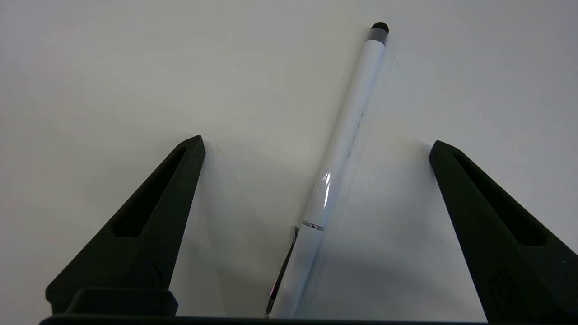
Q: Using depth, how far is the white tabletop located at (90,68) from the point at (185,291)?
1. 0.111 meters
2. 0.025 meters
3. 0.053 meters
4. 0.232 meters
A: 1
Q: What's the camera's distance to the white tabletop located at (90,68)?
1. 0.135 meters
2. 0.286 meters
A: 1
Q: Please compute the straight-line distance between the point at (287,311) and the point at (290,206).
1. 0.091 meters
2. 0.402 meters
3. 0.044 meters
4. 0.192 meters
A: 3
Q: Looking at this photo, what's the depth of the point at (25,61)?
1. 0.133 meters
2. 0.195 meters
3. 0.287 meters
A: 1
Q: what depth is the point at (290,206) at
1. 0.130 meters
2. 0.869 meters
3. 0.245 meters
4. 0.461 meters
A: 1
Q: The point at (339,17) — depth?
1. 0.136 meters
2. 0.228 meters
3. 0.383 meters
4. 0.082 meters
A: 1
Q: how far away is the point at (174,210) from the point at (163,74)
1. 0.073 meters
2. 0.044 meters
3. 0.122 meters
A: 1
